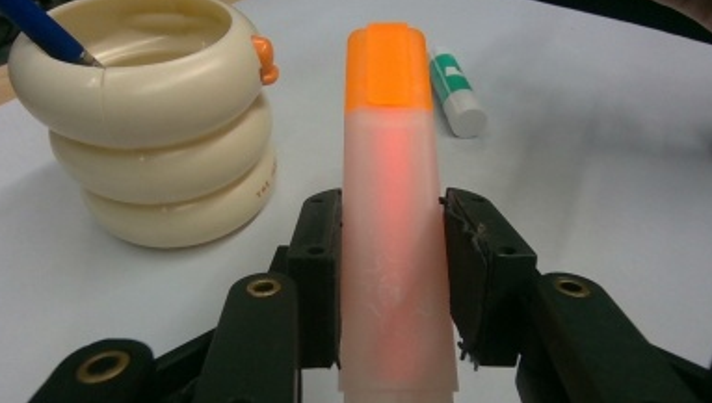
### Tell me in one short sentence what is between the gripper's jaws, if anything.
The gripper is holding a highlighter with an orange cap.

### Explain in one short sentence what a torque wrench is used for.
A torque wrench is used to tighten a bolt or nut to a specific torque.

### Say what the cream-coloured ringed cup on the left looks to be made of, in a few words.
Glazed ceramic, or something similar

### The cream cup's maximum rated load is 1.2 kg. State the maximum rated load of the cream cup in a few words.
1.2 kg

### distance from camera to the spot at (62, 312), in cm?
18.3

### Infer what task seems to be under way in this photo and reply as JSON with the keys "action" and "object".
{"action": "grasping", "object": "highlighter with an orange cap"}

